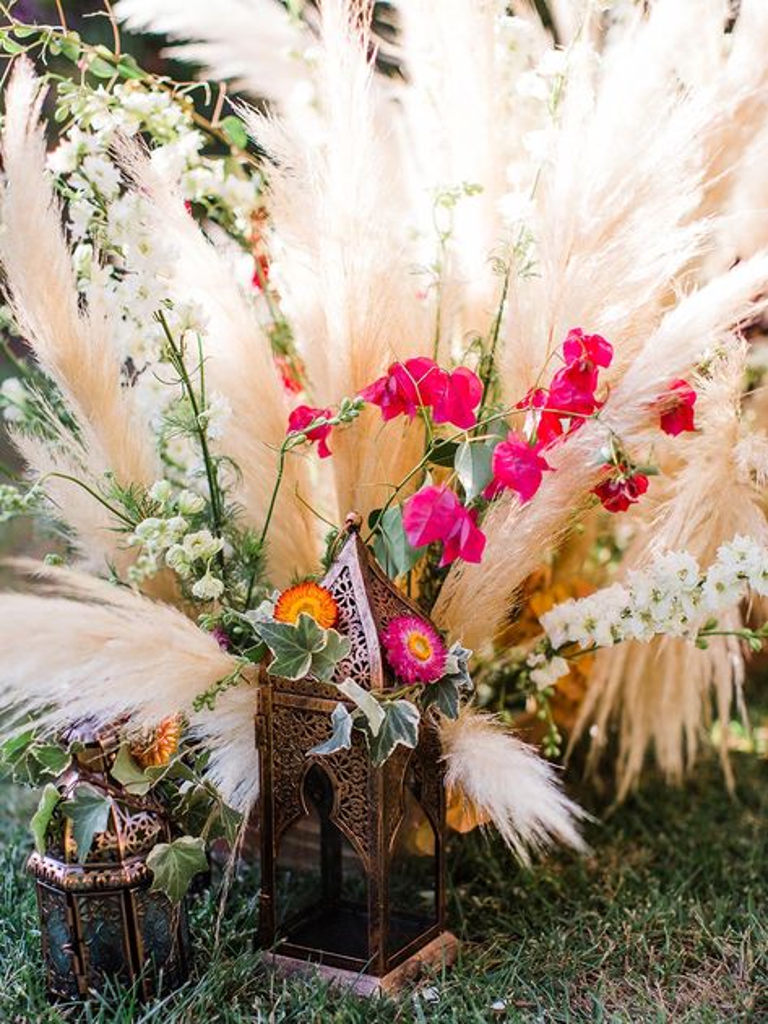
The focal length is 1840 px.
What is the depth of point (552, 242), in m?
1.381
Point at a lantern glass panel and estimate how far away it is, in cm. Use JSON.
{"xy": [322, 880], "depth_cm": 151.9}
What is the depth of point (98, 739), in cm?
134.8
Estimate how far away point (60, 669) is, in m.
1.243
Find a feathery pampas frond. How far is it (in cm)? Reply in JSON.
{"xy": [236, 377], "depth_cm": 142.6}
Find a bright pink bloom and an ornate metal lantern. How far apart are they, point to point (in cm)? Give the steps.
Bright pink bloom: at (442, 524), depth ~ 126.9 cm
Ornate metal lantern: at (351, 815), depth ~ 135.3 cm
Offset across the image ~ 22.3 cm
Depth offset = 135.3 - 126.9 = 8.4 cm
Total distance = sqrt(offset across the image**2 + depth offset**2) = sqrt(22.3**2 + 8.4**2) = 23.8 cm
